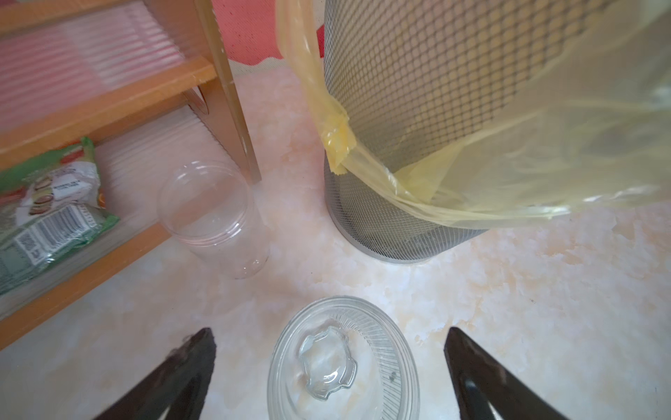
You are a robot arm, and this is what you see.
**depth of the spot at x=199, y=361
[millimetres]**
83 mm

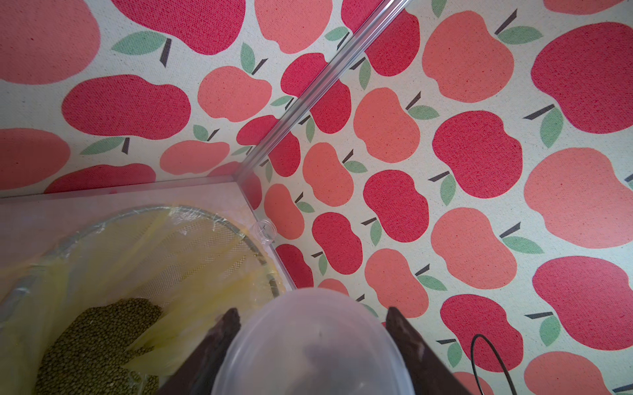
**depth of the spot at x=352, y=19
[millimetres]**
522 mm

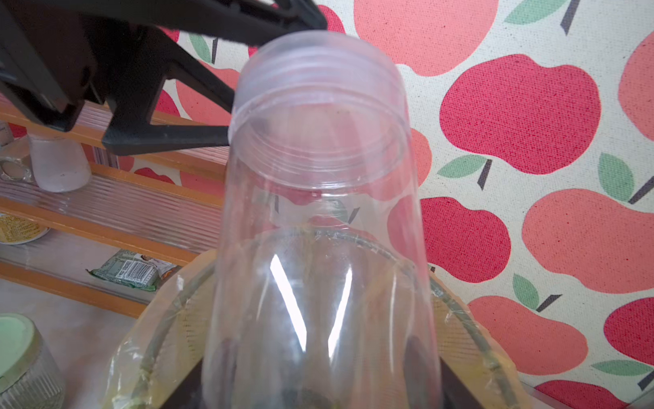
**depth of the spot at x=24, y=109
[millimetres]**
99 mm

